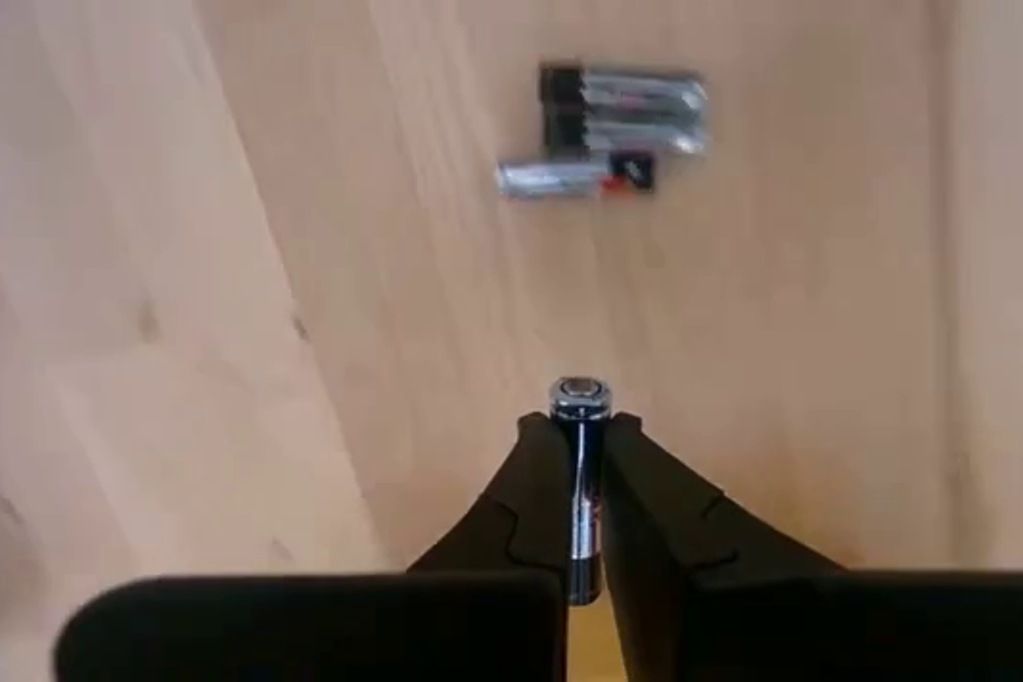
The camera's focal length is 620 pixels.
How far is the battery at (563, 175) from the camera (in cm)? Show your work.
True span ≈ 4.3 cm
Opposite edges: (496, 179), (653, 171)
Span in the image = √((653 - 496)² + (179 - 171)²) = 157 px
Distance from the camera = focal length × true span / span in the image = 620 × 4.3 / 157 = 17.0 cm
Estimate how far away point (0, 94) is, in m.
0.178
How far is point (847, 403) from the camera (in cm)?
19.1
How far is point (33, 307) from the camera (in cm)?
19.7
